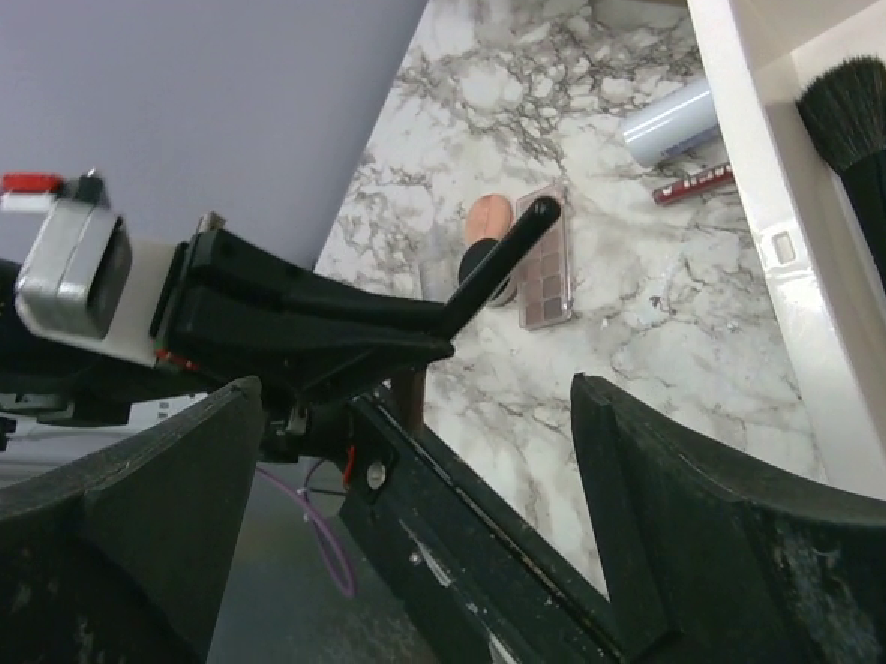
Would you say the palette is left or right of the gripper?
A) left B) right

B

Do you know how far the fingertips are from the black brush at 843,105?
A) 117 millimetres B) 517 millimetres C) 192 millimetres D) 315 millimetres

C

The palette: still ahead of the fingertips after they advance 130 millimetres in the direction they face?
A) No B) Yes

B

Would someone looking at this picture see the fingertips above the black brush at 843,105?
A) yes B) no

B

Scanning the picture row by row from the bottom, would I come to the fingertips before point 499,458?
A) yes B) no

B

